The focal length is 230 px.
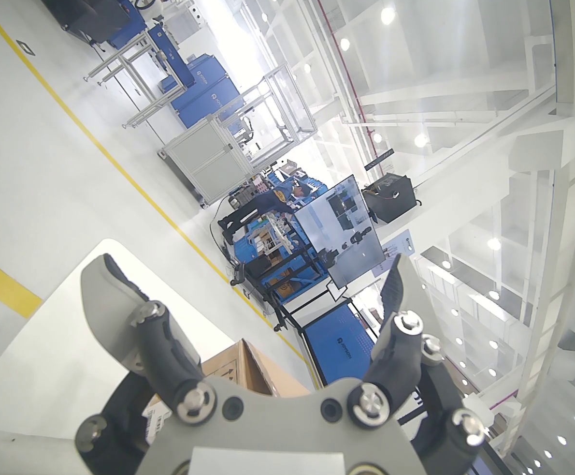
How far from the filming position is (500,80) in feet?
15.088

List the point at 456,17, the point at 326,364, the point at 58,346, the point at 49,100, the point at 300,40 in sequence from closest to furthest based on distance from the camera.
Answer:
the point at 58,346, the point at 49,100, the point at 326,364, the point at 456,17, the point at 300,40

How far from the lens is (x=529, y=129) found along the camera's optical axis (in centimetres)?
330.2

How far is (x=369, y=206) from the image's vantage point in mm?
3876

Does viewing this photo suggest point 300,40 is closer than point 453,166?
No

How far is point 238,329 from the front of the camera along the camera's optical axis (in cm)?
209.9

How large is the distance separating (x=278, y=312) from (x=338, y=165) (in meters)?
7.715

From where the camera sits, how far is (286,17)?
8.506m

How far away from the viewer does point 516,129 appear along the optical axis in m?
3.461

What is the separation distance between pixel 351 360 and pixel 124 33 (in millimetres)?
6144

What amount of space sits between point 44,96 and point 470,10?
282.92 inches

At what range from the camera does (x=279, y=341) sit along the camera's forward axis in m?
2.904

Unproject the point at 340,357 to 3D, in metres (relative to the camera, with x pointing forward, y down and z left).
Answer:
(3.233, 1.713, -0.760)

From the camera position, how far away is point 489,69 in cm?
474.1

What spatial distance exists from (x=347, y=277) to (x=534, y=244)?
530.7 cm

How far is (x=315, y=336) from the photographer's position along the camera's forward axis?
373.1cm

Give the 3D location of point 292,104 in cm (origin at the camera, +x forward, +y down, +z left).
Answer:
(329.8, -188.0, -7.2)

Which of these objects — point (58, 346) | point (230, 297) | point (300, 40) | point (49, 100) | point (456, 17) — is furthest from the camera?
point (300, 40)

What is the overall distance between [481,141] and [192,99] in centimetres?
643.4

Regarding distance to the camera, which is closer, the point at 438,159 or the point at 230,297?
the point at 230,297

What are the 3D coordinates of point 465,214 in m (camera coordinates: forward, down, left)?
(3.782, -0.382, -2.946)

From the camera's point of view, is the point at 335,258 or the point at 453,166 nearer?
the point at 335,258

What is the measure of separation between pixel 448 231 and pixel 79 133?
4.826m
